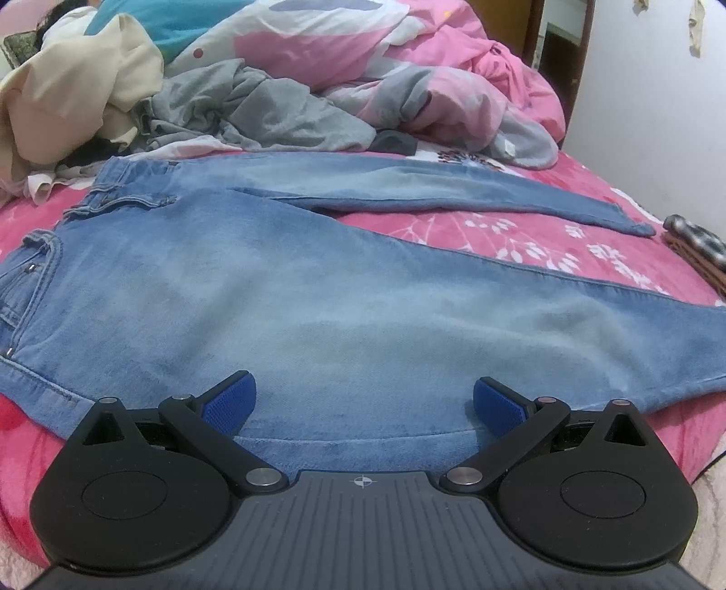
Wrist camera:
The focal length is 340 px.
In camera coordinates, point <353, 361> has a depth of 169 mm.
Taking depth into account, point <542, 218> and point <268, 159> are 359 mm apart.
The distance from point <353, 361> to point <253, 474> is 108 mm.
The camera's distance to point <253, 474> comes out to 62 mm.
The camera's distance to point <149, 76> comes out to 368 mm.
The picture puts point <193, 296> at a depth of 177 mm.
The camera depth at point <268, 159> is 398 mm.
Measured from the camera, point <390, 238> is 259 mm away.
